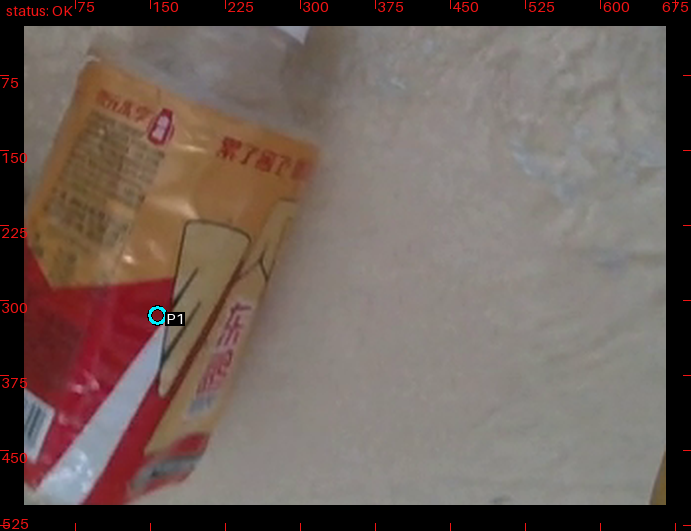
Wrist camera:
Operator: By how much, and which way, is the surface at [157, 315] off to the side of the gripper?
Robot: 2.3 cm left
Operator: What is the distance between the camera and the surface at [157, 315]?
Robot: 16.0 cm
